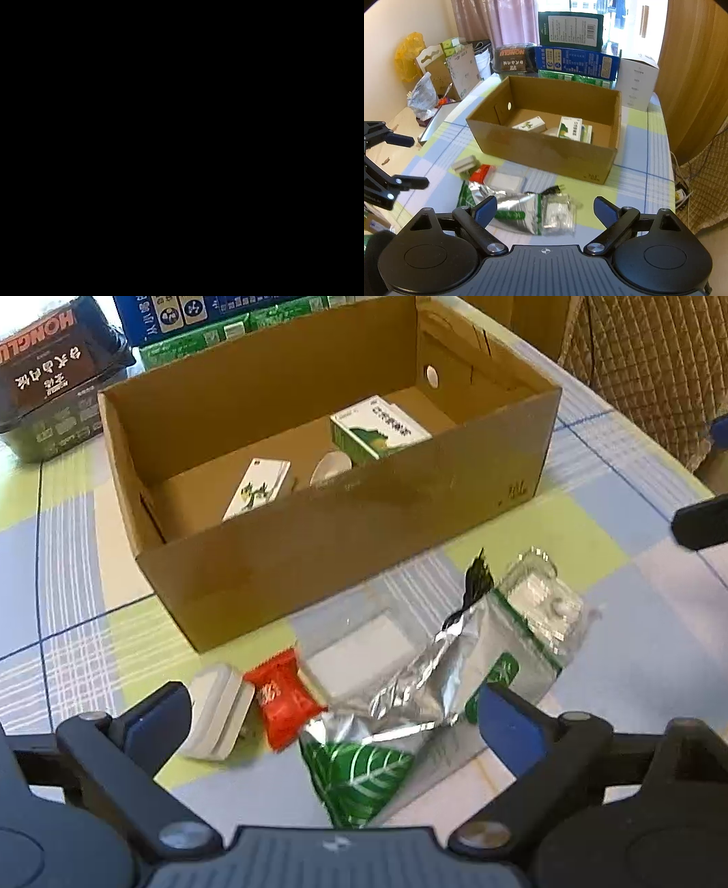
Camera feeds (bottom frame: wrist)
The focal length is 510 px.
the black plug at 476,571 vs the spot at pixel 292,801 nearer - the spot at pixel 292,801
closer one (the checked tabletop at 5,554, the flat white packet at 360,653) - the flat white packet
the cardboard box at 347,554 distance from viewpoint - 0.377 m
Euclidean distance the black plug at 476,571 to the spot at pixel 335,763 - 0.194 m
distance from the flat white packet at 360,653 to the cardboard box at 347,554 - 0.075 m
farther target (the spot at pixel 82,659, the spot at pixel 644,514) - the spot at pixel 644,514
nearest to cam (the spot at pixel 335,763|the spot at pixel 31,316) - the spot at pixel 335,763
